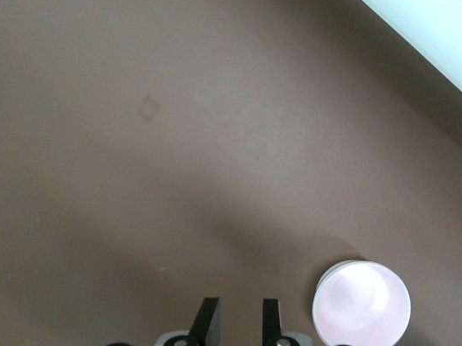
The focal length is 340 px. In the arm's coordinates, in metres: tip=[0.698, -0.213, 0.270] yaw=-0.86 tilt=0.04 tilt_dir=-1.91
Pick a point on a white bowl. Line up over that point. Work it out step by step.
White bowl: pixel (361, 303)
Spot straight below the gripper: (249, 212)
Error right in the image ≈ 0.145 m
Error up in the image ≈ -0.124 m
Image right, in the arm's axes = (cos(yaw), sin(yaw)) = (cos(-0.86), sin(-0.86)) = (0.652, -0.758)
Image up, in the arm's axes = (-sin(yaw), cos(yaw)) = (0.758, 0.652)
Move = error right × image right + error up × image up = 0.145 × (0.652, -0.758) + (-0.124) × (0.758, 0.652) = (0.001, -0.191) m
Target = tip + move = (0.698, -0.213) + (0.001, -0.191) = (0.699, -0.404) m
Distance to move = √(0.001² + (-0.191)²) = 0.191 m
Already lined up (within 0.02 m)? 0.191 ≥ 0.02, so no
